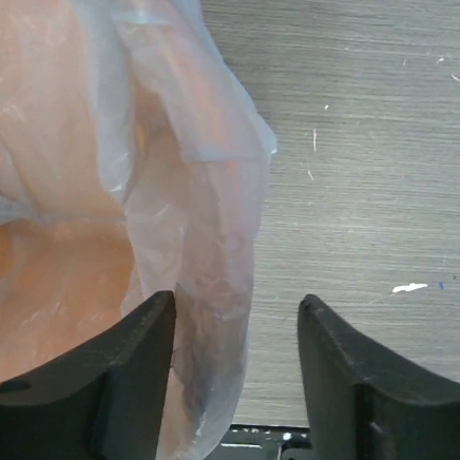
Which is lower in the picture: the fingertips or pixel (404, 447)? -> Pixel (404, 447)
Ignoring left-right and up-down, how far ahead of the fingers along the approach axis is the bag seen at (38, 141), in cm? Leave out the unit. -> 14.1
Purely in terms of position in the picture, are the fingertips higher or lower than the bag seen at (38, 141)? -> Lower
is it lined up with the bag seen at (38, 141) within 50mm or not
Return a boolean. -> False
